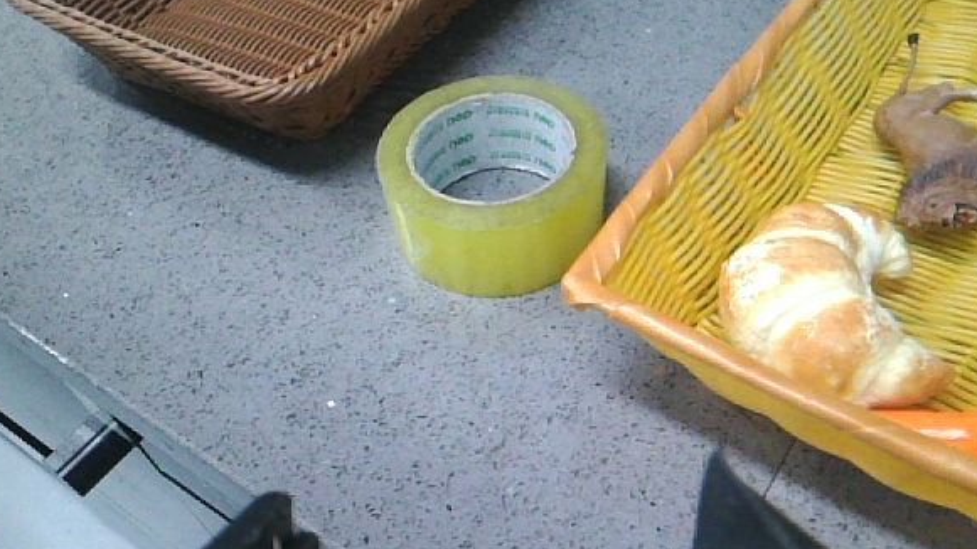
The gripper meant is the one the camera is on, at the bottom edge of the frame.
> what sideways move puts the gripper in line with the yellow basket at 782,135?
140mm to the right.
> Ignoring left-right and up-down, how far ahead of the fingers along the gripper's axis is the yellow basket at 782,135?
314mm.
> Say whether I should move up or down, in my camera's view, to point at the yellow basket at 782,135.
Up.
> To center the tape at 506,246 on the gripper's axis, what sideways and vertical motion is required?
5mm to the right and 30mm down.
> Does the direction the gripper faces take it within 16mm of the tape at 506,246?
No.
